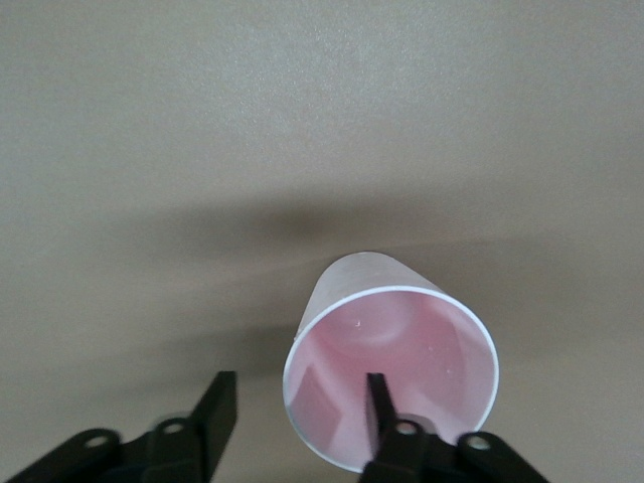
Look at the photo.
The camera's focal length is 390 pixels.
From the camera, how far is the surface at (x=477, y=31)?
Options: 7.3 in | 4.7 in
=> 7.3 in
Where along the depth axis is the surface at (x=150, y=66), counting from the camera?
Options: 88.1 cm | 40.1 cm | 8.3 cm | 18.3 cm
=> 18.3 cm
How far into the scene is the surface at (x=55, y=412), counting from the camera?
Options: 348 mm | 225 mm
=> 225 mm
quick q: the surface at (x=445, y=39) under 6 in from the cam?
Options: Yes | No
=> No
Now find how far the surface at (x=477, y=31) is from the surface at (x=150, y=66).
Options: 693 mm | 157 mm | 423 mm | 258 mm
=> 157 mm
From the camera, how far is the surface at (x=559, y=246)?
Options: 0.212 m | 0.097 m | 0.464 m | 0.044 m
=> 0.212 m
